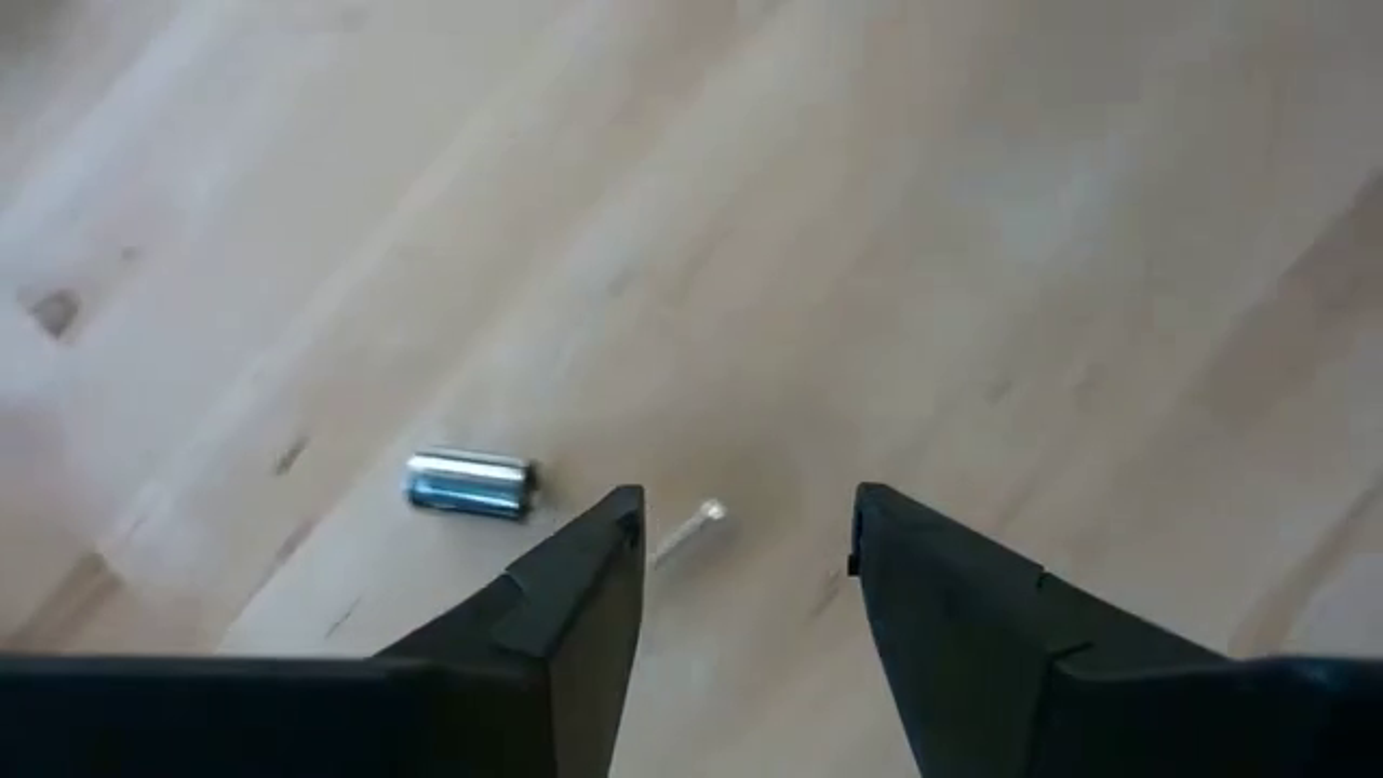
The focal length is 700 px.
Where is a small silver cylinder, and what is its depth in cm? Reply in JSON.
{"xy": [470, 485], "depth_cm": 17.0}
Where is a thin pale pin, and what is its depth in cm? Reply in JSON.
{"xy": [690, 530], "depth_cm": 16.8}
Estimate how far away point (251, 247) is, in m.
0.19
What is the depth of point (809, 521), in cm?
16.6
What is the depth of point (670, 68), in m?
0.18
